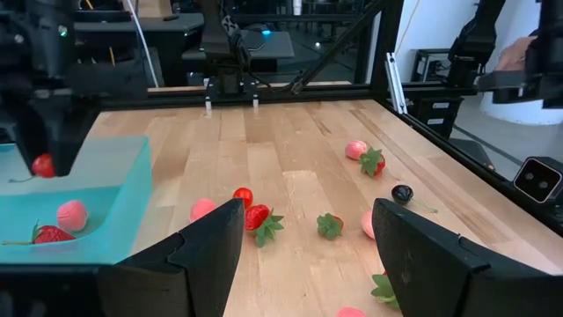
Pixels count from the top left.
Which statement about distance from the camera is true: the red strawberry at [372, 158] is nearer or the red fruit at [41, 166] is nearer?
=> The red fruit is nearer.
With a horizontal ruler's zero at the left edge of the photo, which has the smaller reading, the red fruit at [41, 166] or the red strawberry at [372, 158]?
=> The red fruit.
In image coordinates where x increases rightward, what sign, positive or negative, does the horizontal displacement from the red strawberry at [372, 158] to the red fruit at [41, 166] have?
=> Negative.
Leaving out the nearer of the red fruit at [41, 166] and the red strawberry at [372, 158] to the camera, is the red fruit at [41, 166] the one left?
=> No.
